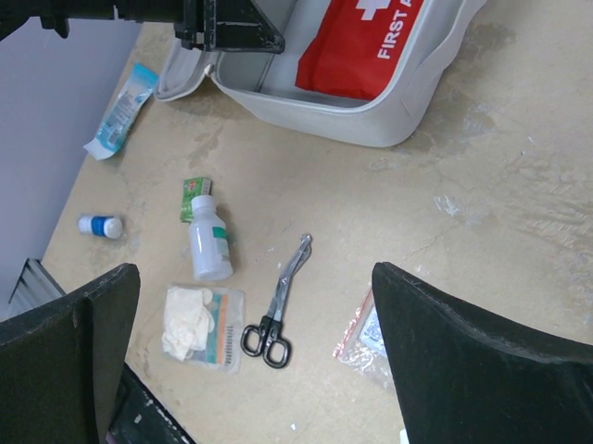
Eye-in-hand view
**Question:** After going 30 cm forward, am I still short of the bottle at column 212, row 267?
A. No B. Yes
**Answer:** A

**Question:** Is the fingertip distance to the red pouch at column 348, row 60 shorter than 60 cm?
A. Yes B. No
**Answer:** A

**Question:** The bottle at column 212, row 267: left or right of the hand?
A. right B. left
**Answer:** B

